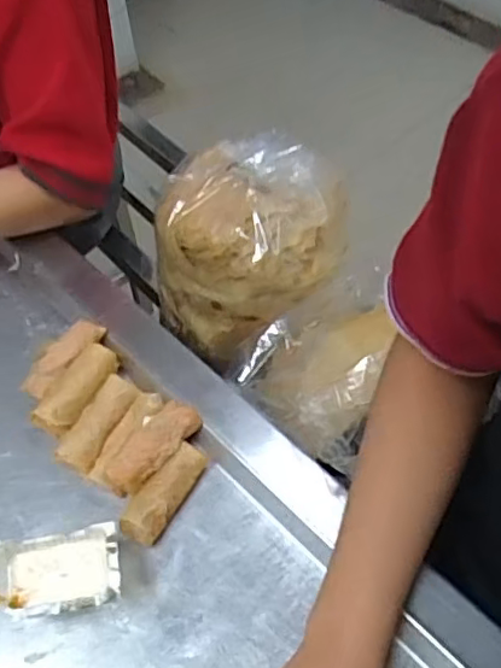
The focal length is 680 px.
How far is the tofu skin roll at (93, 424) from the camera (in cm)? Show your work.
Edges: (124, 378), (67, 465)
Physical size ≈ 8.0 cm
Size in the image = √((124 - 67)² + (465 - 378)²) = 104 px
Depth = focal length · physical size / size in the image = 680 · 8.0 / 104 = 52.3 cm
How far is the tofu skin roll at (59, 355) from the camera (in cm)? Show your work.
Edges: (24, 391), (95, 323)
Physical size ≈ 8.1 cm
Size in the image = √((95 - 24)² + (391 - 323)²) = 98 px
Depth = focal length · physical size / size in the image = 680 · 8.1 / 98 = 56.2 cm
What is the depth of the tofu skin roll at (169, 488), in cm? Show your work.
Edges: (193, 445), (129, 539)
Physical size ≈ 8.0 cm
Size in the image = √((193 - 129)² + (539 - 445)²) = 114 px
Depth = focal length · physical size / size in the image = 680 · 8.0 / 114 = 47.7 cm
